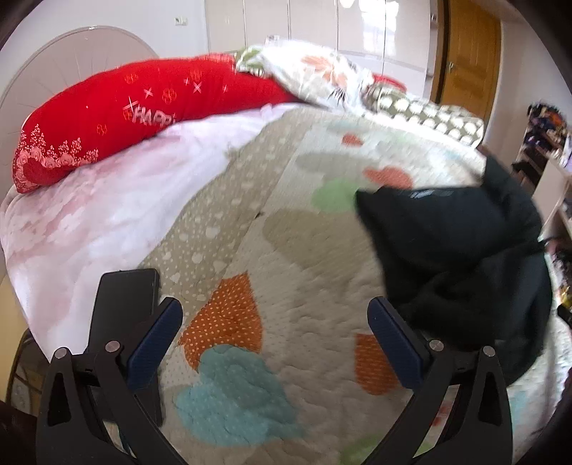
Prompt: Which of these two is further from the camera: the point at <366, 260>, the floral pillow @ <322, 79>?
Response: The floral pillow @ <322, 79> is the more distant one.

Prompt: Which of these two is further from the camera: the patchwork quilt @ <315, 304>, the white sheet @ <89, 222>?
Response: The white sheet is the more distant one.

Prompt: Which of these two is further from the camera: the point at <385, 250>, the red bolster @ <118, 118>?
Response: The red bolster @ <118, 118> is the more distant one.

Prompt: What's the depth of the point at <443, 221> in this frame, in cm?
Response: Approximately 23.8 centimeters.

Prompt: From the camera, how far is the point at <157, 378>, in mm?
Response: About 132 millimeters.

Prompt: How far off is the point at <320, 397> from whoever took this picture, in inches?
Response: Roughly 5.0 inches.

